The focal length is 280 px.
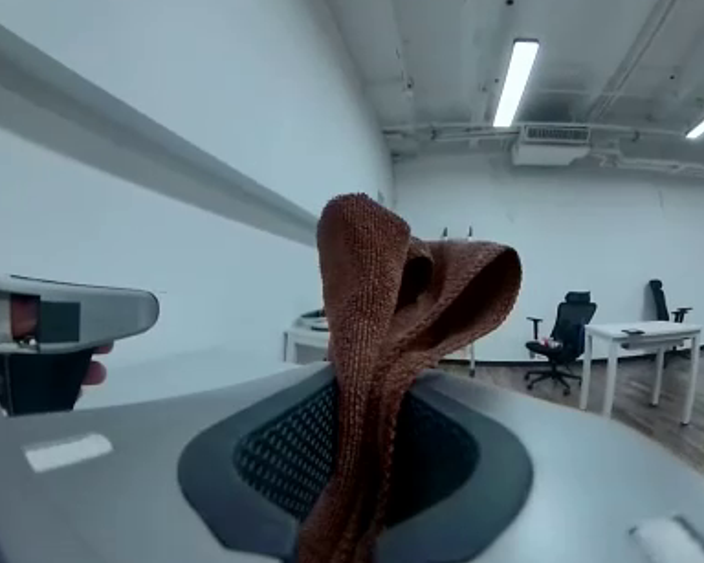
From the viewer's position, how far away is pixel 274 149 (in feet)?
3.943

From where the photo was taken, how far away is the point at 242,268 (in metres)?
1.307

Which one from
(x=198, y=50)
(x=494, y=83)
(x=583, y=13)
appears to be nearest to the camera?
(x=198, y=50)

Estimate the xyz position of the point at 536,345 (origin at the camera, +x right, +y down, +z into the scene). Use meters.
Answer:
(1.863, 0.719, 2.527)

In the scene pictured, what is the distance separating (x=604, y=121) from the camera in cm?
248.7

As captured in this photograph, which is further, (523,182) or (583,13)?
(523,182)

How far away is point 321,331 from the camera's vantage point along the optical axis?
1.761 m

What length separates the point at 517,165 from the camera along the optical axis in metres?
3.295

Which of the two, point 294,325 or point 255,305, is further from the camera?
point 294,325

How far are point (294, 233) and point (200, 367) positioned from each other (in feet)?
3.471

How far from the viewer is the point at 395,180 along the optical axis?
3881 mm

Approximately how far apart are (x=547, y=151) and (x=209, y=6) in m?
3.719

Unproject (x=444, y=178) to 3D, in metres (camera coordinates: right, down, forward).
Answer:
(1.333, -1.453, 3.644)

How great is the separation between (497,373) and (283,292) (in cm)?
258.2

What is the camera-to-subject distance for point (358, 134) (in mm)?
2393

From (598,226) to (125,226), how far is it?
462.2cm

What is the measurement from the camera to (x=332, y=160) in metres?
1.853

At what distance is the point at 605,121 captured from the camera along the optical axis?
248.1 cm

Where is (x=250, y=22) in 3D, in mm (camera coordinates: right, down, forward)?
(-481, -1117, 870)

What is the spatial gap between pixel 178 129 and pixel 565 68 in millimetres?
3418

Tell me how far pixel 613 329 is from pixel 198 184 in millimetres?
2737

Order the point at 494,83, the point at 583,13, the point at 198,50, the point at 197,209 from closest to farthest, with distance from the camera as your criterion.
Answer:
1. the point at 198,50
2. the point at 197,209
3. the point at 583,13
4. the point at 494,83

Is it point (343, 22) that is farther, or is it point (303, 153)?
point (343, 22)
